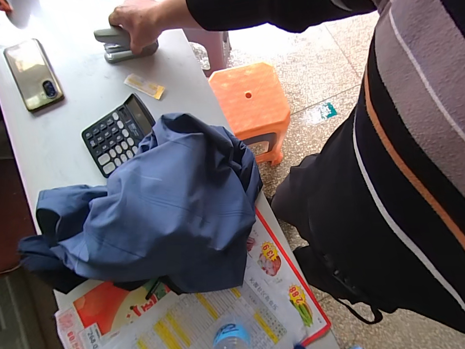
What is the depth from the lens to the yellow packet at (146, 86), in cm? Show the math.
Edges: (126, 77), (162, 94)
Real span parallel to the image plane ≈ 8.9 cm
Apparent span = √((162 - 126)² + (94 - 77)²) = 40 px
Focal length ≈ 240 px
Distance from the camera = focal length × real span / apparent span = 240 × 8.9 / 40 = 53.4 cm
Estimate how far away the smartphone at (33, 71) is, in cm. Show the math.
Edges: (20, 42), (47, 106)
Real span parallel to the image plane ≈ 14.9 cm
Apparent span = √((47 - 20)² + (106 - 42)²) = 69 px
Distance from the camera = focal length × real span / apparent span = 240 × 14.9 / 69 = 51.8 cm
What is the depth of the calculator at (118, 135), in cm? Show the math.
Edges: (91, 157), (150, 112)
Real span parallel to the image plane ≈ 14.7 cm
Apparent span = √((150 - 91)² + (157 - 112)²) = 74 px
Distance from the camera = focal length × real span / apparent span = 240 × 14.7 / 74 = 47.7 cm
